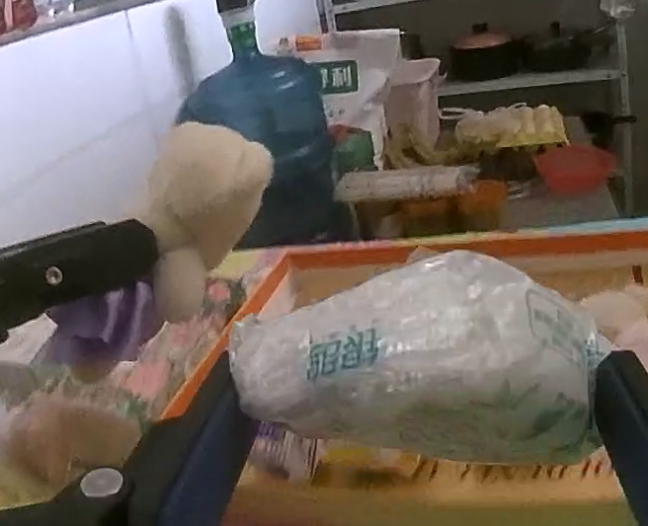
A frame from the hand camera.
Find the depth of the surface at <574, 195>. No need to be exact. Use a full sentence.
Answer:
The surface at <574, 195> has a depth from the camera of 118 cm.
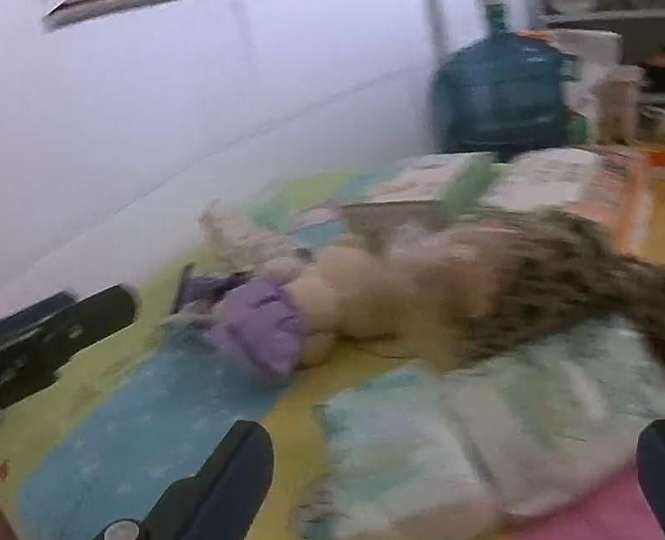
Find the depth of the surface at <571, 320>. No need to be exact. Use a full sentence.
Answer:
The surface at <571, 320> has a depth from the camera of 17 cm.
